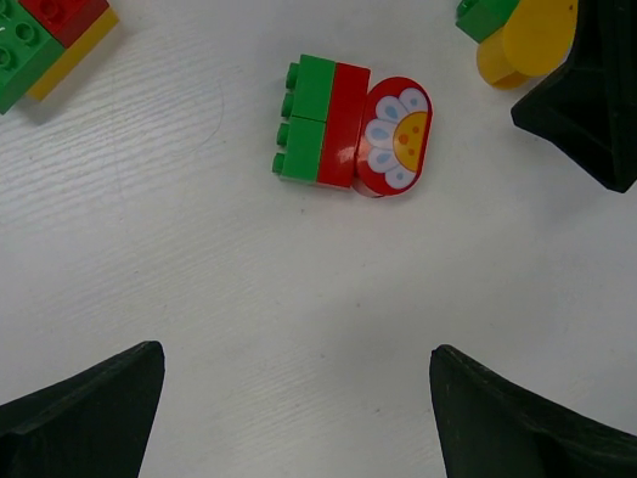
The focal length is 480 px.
**Question:** If you want to line up with the yellow brick near (105, 23), is it a left or a right move? Answer in JSON.
**Answer:** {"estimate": "left"}

**Question:** How far should the end effector advance along its axis to be level with the yellow brick near (105, 23), in centimeters? Answer in JSON.
**Answer:** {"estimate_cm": 18.8}

